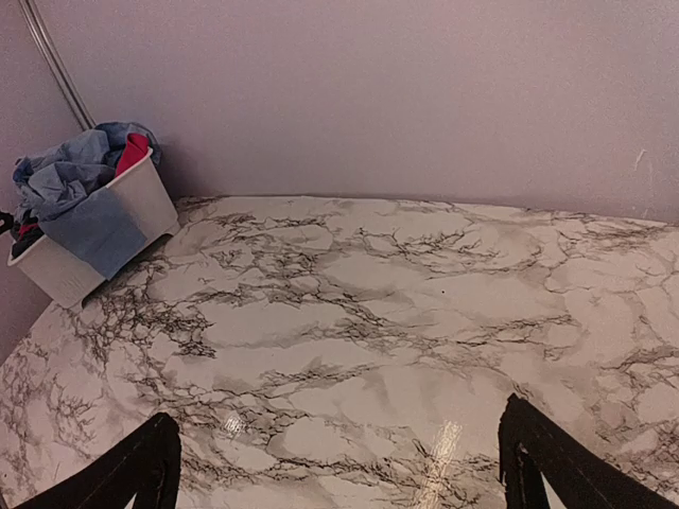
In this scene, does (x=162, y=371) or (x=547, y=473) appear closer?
(x=547, y=473)

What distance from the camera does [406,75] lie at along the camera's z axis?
16.22 inches

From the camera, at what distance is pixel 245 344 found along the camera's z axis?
0.420 meters

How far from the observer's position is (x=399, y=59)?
40.1cm

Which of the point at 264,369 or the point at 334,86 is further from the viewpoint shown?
the point at 334,86

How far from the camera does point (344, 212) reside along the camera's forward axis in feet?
1.841

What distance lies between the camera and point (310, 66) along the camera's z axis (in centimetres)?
45.7

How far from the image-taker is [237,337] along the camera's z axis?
43.2 cm

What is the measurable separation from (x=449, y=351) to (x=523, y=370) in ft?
0.251

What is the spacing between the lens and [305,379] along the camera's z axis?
36.3cm

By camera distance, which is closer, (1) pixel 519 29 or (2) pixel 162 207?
(1) pixel 519 29

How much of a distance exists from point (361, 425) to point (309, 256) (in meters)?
0.258

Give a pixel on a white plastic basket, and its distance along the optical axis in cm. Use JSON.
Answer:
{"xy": [67, 271], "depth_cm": 54.0}

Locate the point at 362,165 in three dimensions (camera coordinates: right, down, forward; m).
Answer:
(0.047, -0.130, 0.541)

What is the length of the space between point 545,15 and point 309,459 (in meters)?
0.503

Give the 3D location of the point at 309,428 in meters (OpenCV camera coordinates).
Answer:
(-0.020, 0.167, 0.319)

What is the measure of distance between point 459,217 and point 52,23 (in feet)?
3.209

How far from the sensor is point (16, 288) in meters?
0.618
